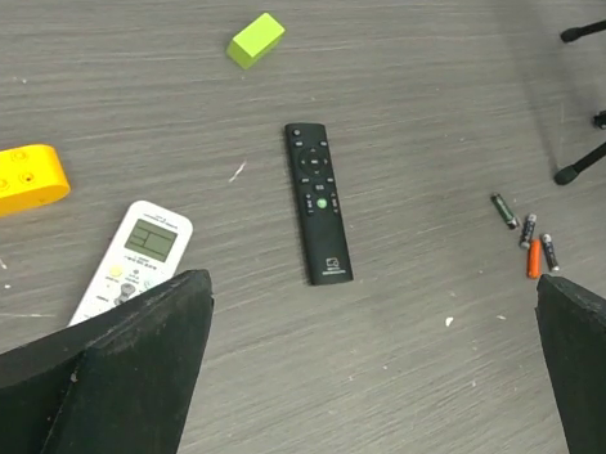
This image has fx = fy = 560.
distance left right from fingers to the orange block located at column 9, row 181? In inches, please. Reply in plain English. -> Compared with the fingertips, the orange block located at column 9, row 181 sits off to the side by 9.7 inches to the left.
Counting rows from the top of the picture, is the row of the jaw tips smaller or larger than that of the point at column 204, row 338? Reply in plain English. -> The row number is smaller for the jaw tips.
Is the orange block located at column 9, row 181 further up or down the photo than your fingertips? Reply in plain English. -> In the photo, the orange block located at column 9, row 181 appears further up.
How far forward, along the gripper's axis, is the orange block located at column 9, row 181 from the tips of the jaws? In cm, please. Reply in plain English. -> Only counting the approach direction, the orange block located at column 9, row 181 is forward of the fingertip plane by 17.1 centimeters.
